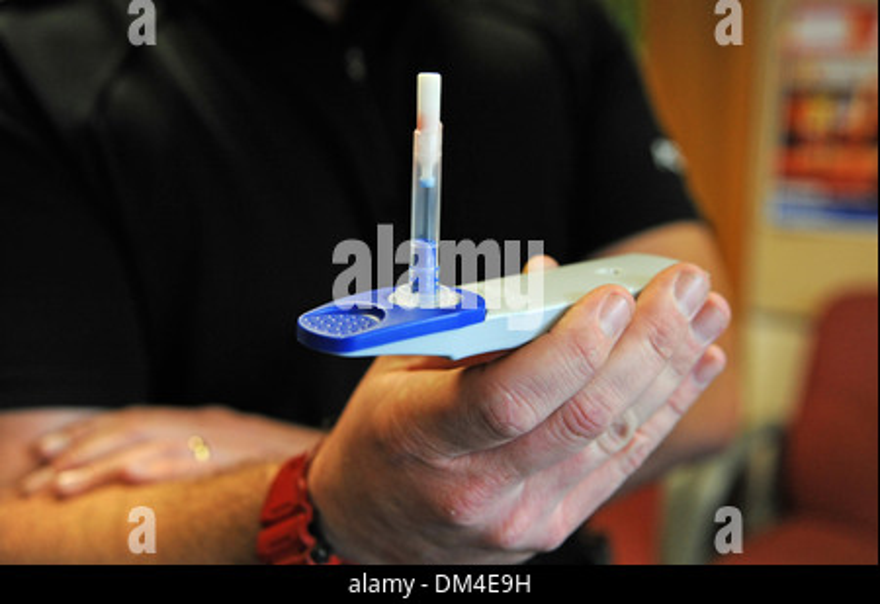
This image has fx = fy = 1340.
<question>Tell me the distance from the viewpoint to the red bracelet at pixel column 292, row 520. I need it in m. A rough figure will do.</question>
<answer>0.61</answer>
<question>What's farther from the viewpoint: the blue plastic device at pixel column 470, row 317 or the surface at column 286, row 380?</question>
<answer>surface at column 286, row 380</answer>
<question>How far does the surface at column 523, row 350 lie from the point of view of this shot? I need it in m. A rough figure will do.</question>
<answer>0.51</answer>
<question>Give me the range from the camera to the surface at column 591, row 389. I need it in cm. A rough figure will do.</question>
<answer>52</answer>
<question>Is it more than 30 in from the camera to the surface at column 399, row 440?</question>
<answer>no</answer>
